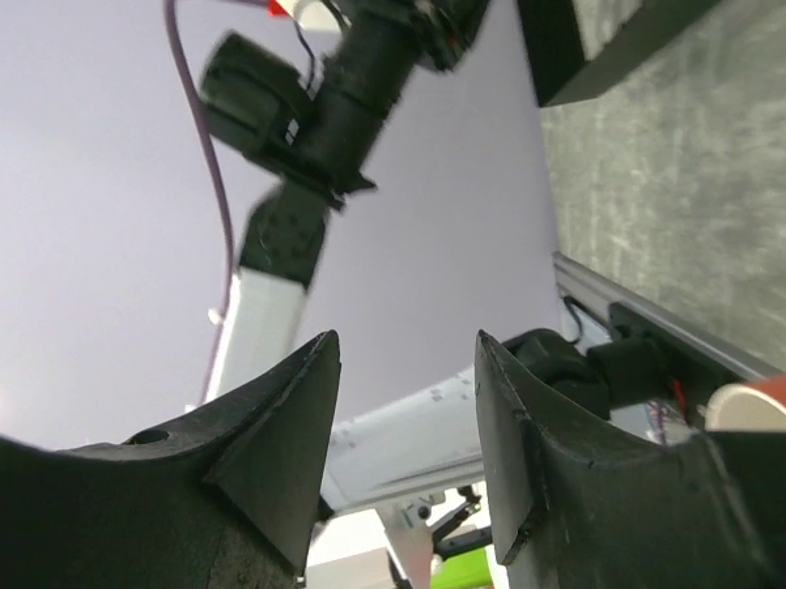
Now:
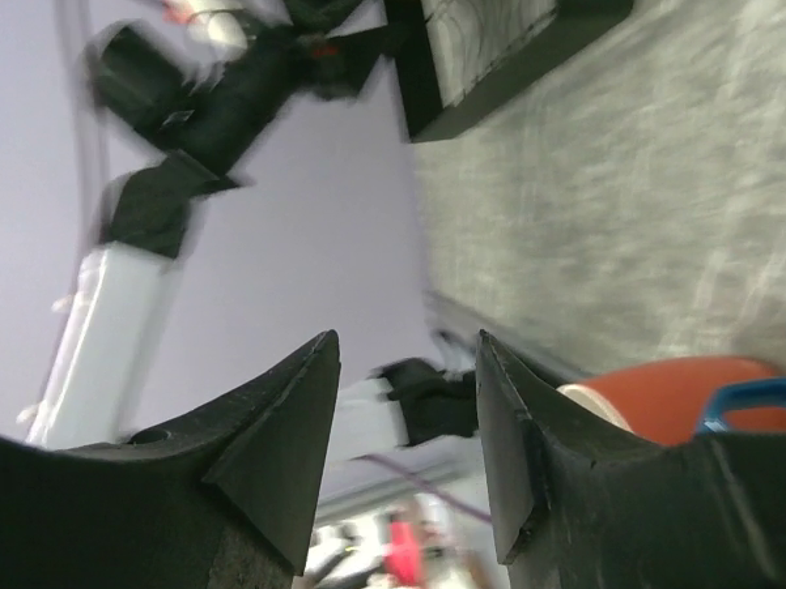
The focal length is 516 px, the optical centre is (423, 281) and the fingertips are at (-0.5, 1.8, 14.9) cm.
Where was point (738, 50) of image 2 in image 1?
out of view
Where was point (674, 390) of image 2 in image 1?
out of view
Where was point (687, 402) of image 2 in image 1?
out of view
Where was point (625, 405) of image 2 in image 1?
out of view
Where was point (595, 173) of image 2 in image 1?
[777, 111]
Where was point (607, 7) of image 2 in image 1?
out of view
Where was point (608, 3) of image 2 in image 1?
out of view
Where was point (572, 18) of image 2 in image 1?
out of view
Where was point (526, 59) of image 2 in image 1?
out of view
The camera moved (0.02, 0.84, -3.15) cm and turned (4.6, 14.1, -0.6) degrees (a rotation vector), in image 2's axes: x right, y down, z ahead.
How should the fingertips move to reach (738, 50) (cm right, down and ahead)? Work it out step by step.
In image 1: out of view, so can't triangulate
Depth by eye: about 24.3 cm
Right of the camera: about 15.0 cm
Down from the camera: about -11.1 cm
From the fingertips = (right, down, depth) - fingertips = (15.0, -11.1, 24.3) - (-0.5, 1.8, 14.9) = (15.5, -12.9, 9.4) cm
Between the fingers? no
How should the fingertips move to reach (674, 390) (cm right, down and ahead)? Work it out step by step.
In image 1: out of view, so can't triangulate
Depth by eye: about 23.8 cm
Right of the camera = (x - centre x) * depth / focal length = (674 - 423) * 23.8 / 516 = 11.6 cm
Down from the camera = (y - centre y) * depth / focal length = (390 - 281) * 23.8 / 516 = 5.0 cm
From the fingertips = (right, down, depth) - fingertips = (11.6, 5.0, 23.8) - (-0.5, 1.8, 14.9) = (12.1, 3.2, 8.9) cm
Between the fingers? no
